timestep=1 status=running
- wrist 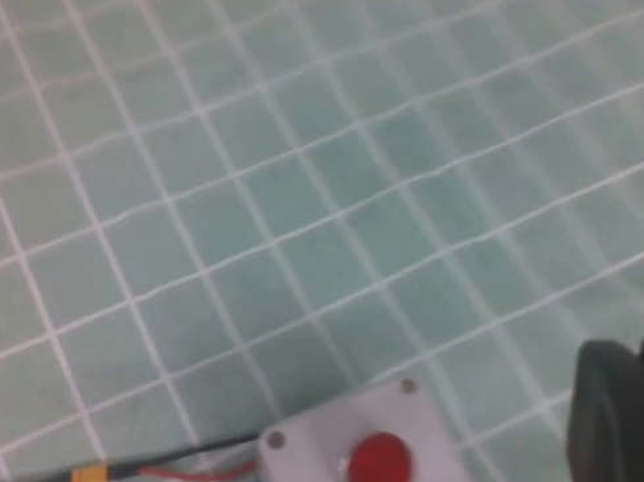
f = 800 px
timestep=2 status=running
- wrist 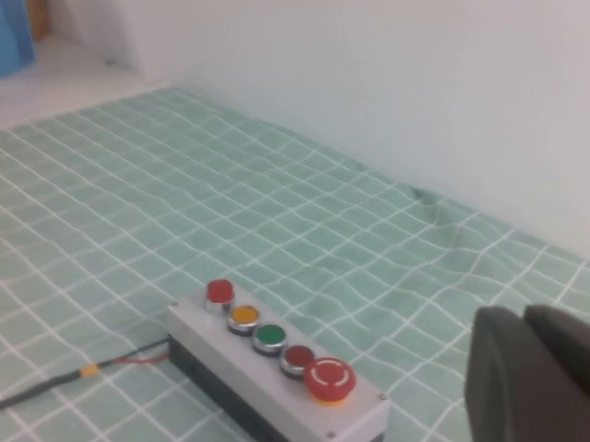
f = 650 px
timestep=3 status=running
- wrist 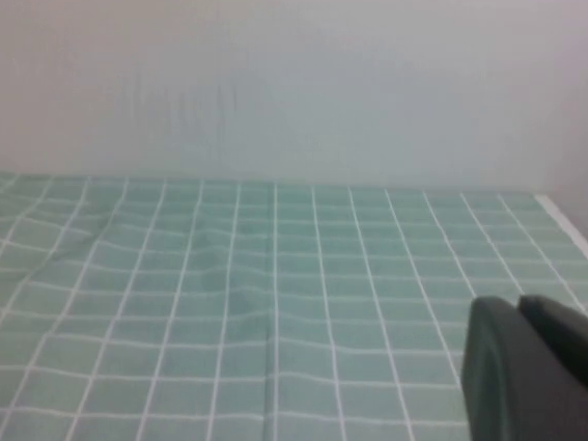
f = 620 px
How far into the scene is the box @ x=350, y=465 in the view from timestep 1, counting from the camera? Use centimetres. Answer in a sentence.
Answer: I'd say 32.2 cm.
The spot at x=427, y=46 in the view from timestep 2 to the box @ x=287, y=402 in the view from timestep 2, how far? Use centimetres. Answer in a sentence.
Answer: That's roughly 55.0 cm.
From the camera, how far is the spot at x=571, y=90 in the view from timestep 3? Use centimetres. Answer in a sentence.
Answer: I'd say 75.3 cm.
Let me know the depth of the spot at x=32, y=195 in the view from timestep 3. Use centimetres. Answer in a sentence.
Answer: I'd estimate 75.0 cm.
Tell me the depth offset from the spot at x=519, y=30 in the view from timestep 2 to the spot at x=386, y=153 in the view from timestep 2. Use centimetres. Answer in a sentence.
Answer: The spot at x=386, y=153 in the view from timestep 2 is 20.2 cm farther back.
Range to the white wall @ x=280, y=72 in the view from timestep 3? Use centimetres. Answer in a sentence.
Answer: The white wall @ x=280, y=72 in the view from timestep 3 sits about 73.7 cm away.
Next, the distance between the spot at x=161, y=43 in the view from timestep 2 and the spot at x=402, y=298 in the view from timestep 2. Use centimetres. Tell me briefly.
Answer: Just about 78.6 cm.
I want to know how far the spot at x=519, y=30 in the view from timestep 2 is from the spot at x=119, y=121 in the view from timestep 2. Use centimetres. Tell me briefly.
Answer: About 64.2 cm apart.
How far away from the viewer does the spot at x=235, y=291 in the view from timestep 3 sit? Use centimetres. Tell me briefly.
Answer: 58.5 cm from the camera.
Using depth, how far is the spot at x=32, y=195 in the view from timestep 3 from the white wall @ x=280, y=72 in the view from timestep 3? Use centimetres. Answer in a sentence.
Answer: The distance is about 33.2 cm.
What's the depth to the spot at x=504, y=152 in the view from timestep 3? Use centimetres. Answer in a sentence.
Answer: That's 79.3 cm.
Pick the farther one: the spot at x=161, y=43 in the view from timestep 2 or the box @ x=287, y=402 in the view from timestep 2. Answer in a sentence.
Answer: That's the spot at x=161, y=43 in the view from timestep 2.
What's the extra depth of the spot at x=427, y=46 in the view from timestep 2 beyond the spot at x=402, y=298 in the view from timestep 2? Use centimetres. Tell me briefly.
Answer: 14.6 cm.
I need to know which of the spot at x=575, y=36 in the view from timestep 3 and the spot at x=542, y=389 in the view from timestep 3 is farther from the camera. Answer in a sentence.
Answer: The spot at x=575, y=36 in the view from timestep 3, it's more distant.
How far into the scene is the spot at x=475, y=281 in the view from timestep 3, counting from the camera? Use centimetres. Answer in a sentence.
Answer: It's 62.1 cm away.
